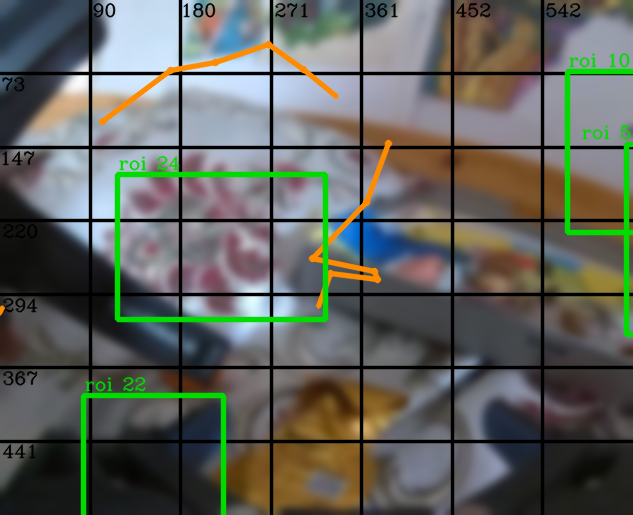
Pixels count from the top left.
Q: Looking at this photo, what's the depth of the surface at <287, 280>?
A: 29 centimeters
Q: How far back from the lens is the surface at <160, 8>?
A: 81 centimeters
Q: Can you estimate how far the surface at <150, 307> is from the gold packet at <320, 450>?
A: 9 centimeters
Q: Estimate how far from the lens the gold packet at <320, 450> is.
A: 15 centimeters
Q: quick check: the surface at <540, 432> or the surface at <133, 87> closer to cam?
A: the surface at <540, 432>
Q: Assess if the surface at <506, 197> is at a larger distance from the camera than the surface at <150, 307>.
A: yep
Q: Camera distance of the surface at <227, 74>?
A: 70 centimeters
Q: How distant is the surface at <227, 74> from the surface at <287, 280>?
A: 58 centimeters
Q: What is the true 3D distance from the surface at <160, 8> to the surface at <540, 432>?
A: 111 centimeters
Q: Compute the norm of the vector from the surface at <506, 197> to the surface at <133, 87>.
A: 93 centimeters
